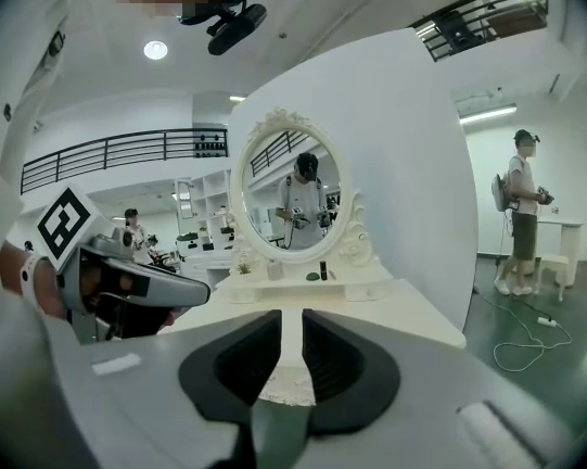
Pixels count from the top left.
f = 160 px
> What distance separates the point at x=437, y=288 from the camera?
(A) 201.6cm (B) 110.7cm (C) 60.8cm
(C)
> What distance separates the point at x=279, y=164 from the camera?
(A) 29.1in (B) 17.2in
(A)
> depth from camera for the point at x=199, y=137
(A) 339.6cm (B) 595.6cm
(A)
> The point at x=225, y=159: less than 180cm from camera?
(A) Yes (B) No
(B)
